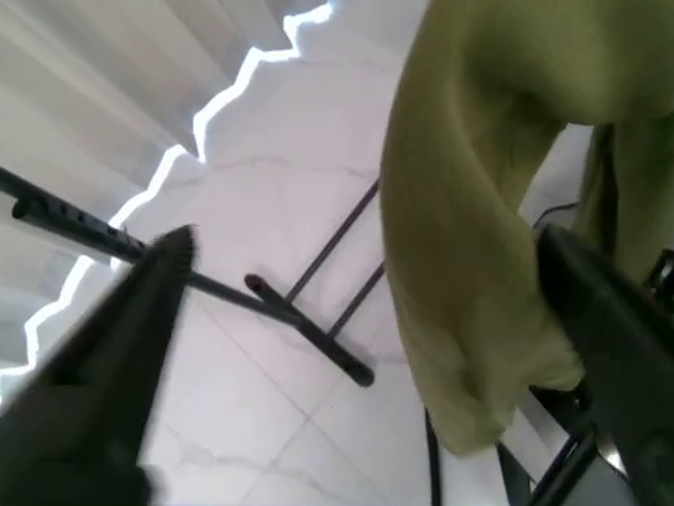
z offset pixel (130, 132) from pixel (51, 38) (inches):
10.8
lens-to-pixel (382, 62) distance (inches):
51.2
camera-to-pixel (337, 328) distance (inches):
43.1
